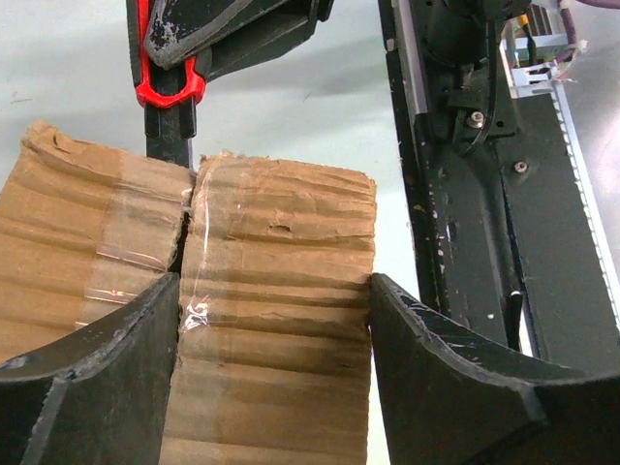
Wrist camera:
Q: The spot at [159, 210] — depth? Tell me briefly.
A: It's 0.143m away.
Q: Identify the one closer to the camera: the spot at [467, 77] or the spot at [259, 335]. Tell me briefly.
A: It's the spot at [259, 335].
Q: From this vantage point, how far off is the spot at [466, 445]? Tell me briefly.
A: The depth is 0.071m.
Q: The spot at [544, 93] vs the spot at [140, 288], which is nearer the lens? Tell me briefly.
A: The spot at [140, 288], it seems.
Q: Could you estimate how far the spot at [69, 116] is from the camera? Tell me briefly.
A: Somewhere near 0.419m.
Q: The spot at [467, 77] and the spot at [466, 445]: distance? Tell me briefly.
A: I get 0.372m.
